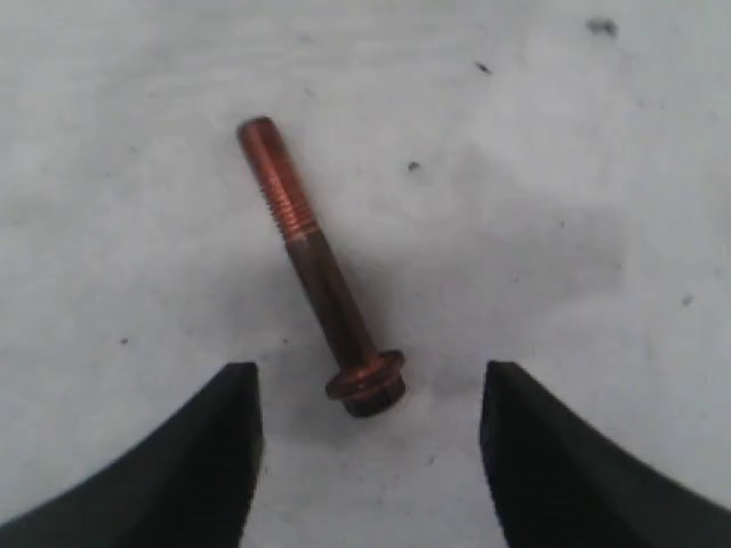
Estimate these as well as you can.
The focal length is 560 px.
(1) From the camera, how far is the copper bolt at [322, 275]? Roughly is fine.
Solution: 13 cm
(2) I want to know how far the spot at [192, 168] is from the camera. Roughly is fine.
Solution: 13 cm
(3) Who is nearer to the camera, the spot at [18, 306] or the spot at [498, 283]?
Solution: The spot at [18, 306]
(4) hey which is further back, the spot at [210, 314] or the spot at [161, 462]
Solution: The spot at [210, 314]
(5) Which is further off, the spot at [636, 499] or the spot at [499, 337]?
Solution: The spot at [499, 337]
